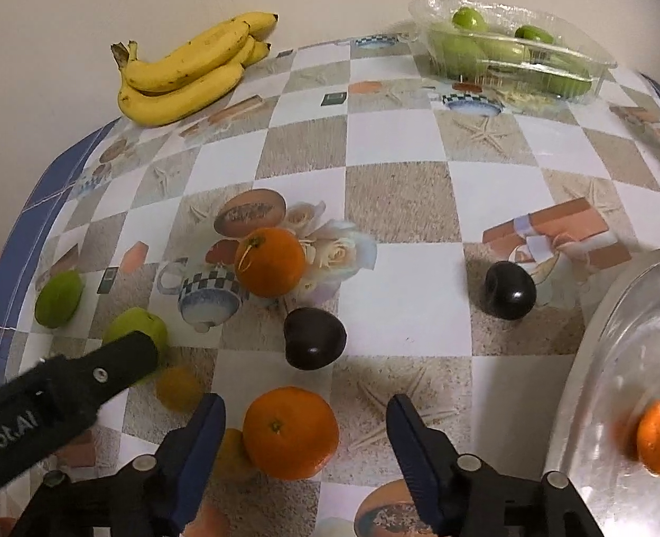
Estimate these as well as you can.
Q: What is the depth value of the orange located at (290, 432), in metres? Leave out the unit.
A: 0.11
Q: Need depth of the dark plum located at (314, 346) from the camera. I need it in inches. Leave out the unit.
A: 5
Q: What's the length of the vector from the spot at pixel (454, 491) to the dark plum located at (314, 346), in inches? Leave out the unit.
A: 3
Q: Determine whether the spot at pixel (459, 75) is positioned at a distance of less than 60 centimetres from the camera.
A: yes
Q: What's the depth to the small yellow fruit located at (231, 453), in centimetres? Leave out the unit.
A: 12
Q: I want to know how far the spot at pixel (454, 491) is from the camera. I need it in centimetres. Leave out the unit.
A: 6
